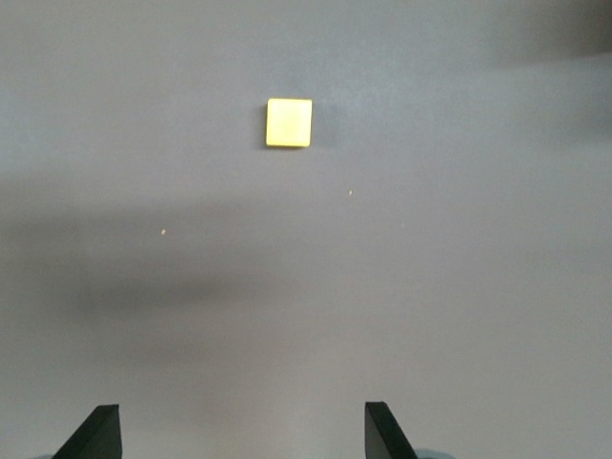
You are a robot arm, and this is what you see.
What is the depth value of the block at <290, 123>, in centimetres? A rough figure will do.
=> 48
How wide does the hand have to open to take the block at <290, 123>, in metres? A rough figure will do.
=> 0.05
